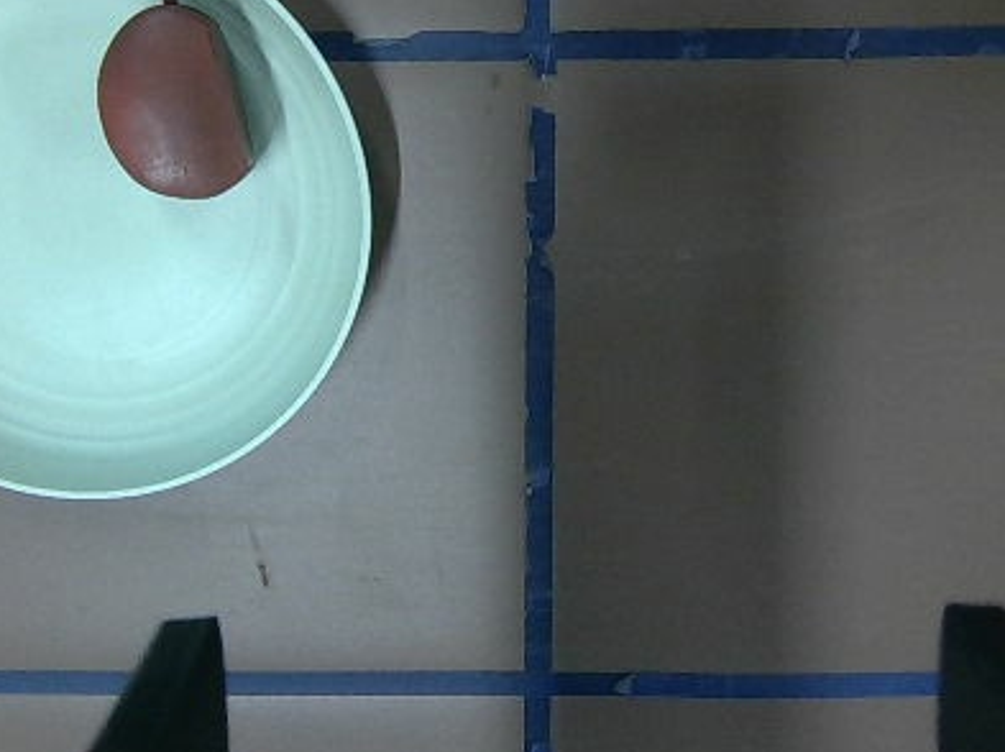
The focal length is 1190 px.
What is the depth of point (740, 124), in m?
0.409
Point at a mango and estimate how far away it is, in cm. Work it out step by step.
Location: (177, 98)
Edges: (148, 8), (191, 197)
Size in pixels = √((191 - 148)² + (197 - 8)²) = 194 px
Actual size ≈ 6.0 cm
Distance from the camera = focal length · actual size / size in pixels = 1190 · 6.0 / 194 = 36.8 cm
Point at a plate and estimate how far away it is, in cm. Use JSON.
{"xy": [44, 321], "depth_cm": 42.2}
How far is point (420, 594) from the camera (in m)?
0.445
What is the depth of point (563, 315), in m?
0.423
